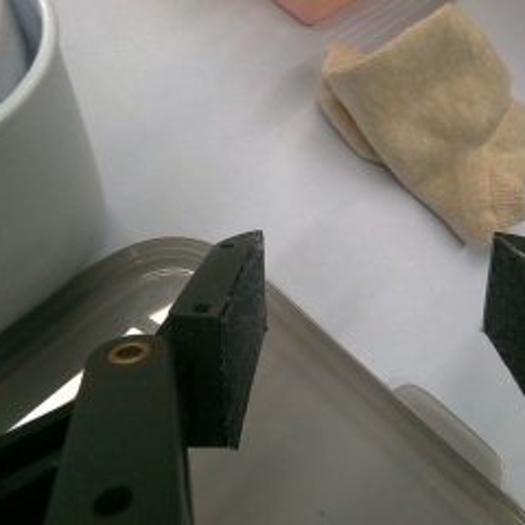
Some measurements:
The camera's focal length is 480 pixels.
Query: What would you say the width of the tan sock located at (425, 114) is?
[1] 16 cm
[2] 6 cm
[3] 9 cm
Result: 2
